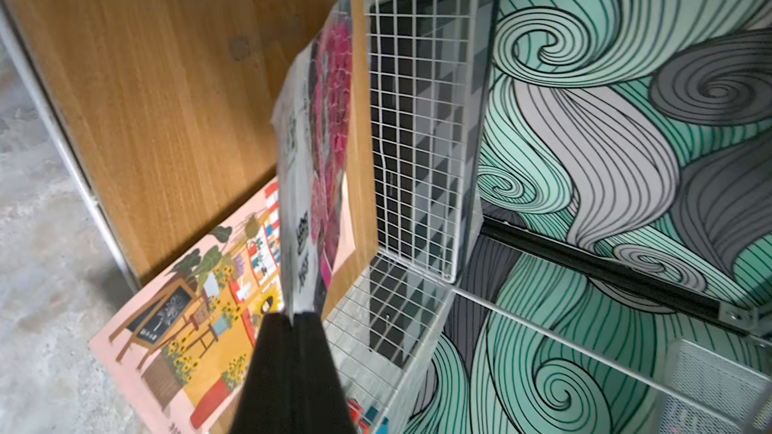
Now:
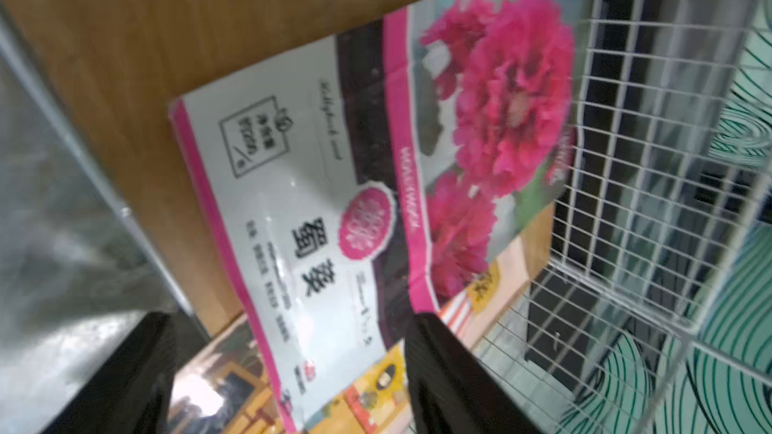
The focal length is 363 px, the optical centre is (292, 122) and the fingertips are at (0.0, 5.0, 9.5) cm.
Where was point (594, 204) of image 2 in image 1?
[397, 206]
